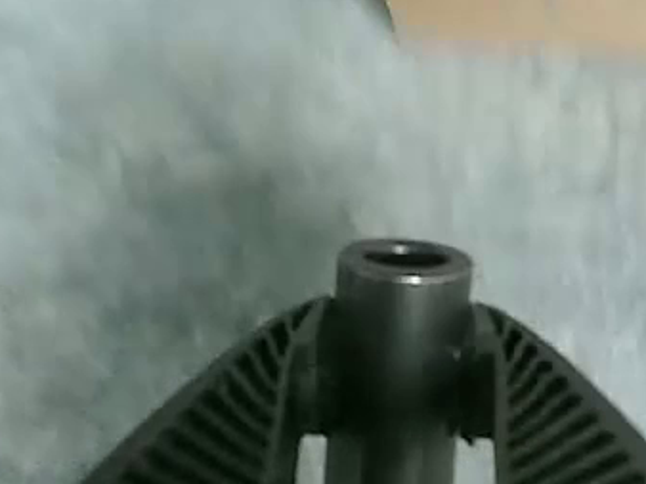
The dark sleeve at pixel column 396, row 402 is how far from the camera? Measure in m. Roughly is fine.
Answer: 0.11 m
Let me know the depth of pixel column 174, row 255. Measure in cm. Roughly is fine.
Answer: 25 cm
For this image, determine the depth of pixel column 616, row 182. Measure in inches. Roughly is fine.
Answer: 9 in
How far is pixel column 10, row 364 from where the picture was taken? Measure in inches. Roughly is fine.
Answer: 10 in
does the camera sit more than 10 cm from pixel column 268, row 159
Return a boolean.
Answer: True
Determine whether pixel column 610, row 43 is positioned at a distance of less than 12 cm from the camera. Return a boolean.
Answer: False
